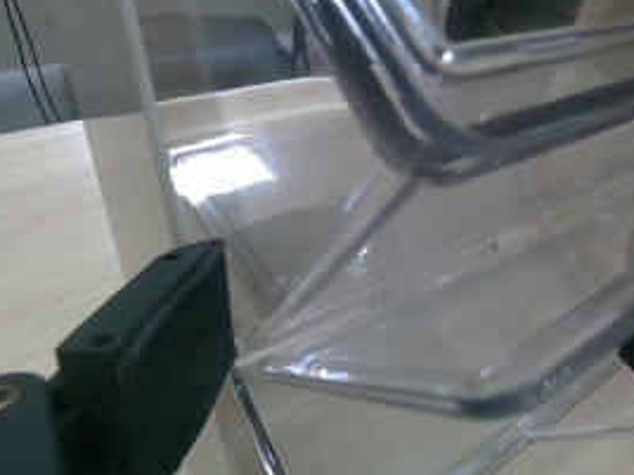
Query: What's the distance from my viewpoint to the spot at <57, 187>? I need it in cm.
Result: About 36.3 centimeters
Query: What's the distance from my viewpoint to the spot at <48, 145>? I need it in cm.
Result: About 39.9 centimeters
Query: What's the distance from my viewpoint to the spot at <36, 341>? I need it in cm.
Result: About 26.9 centimeters
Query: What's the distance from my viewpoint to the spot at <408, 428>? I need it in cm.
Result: About 23.7 centimeters
